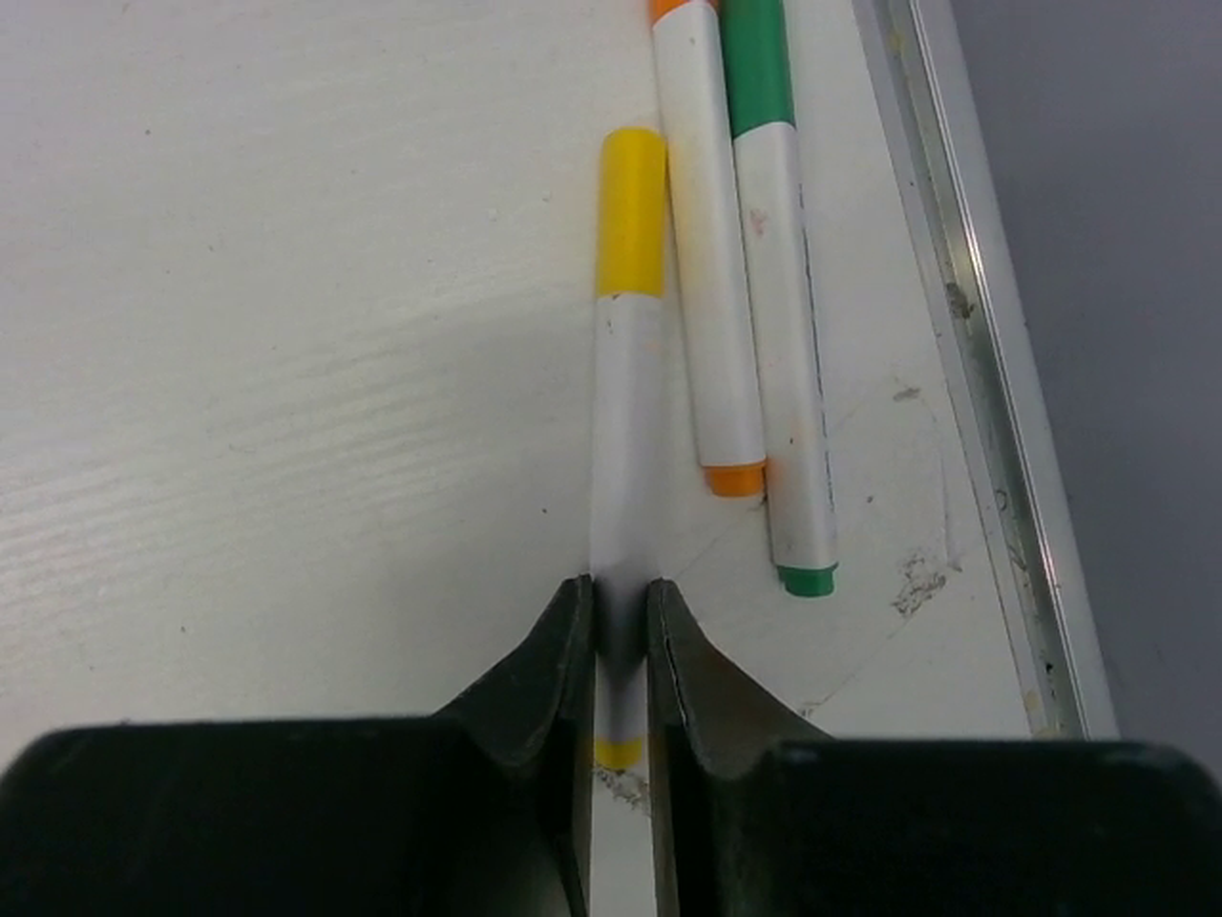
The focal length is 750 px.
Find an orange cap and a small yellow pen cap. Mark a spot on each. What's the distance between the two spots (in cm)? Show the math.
Orange cap: at (732, 478), depth ≈ 15.0 cm
Small yellow pen cap: at (634, 151), depth ≈ 14.1 cm
Gap in the image plane ≈ 6.5 cm
Depth gap = 15.0 - 14.1 = 0.9 cm
Total distance = sqrt(gap in the image plane^2 + depth gap^2) = sqrt(6.5^2 + 0.9^2) = 6.6 cm
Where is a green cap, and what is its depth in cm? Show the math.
Location: (808, 583)
Edge pixels: (784, 583), (833, 581)
Size in pixels = sqrt((833 - 784)^2 + (583 - 581)^2) = 49 px
True size ≈ 1.0 cm
Depth = focal length * true size / size in pixels = 750 * 1.0 / 49 = 15.3 cm
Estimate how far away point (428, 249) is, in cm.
14.4
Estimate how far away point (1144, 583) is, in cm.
18.5
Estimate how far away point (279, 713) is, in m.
0.148
